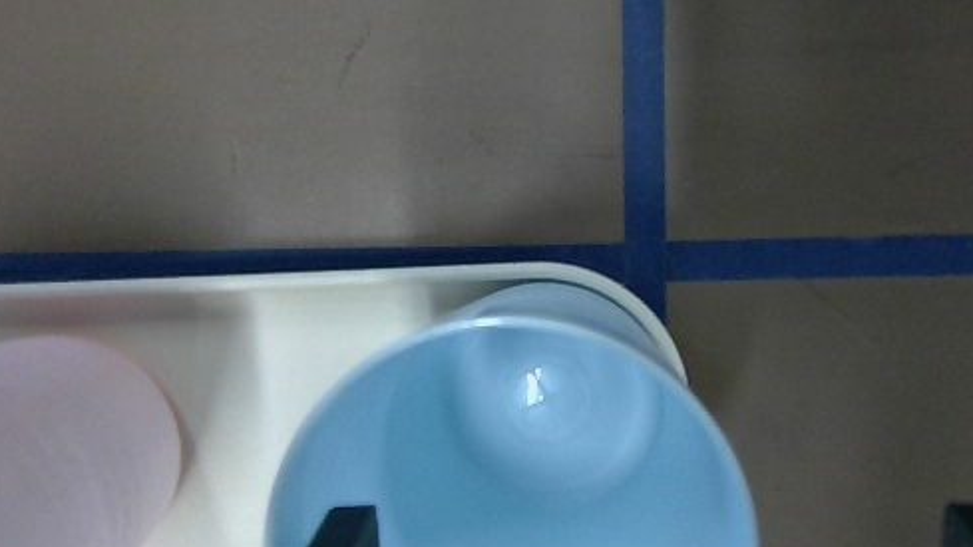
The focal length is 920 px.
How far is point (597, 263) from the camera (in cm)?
22.0
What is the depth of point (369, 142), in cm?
21.8
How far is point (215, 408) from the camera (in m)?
0.223
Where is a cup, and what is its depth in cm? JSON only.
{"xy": [546, 472], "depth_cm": 21.7}
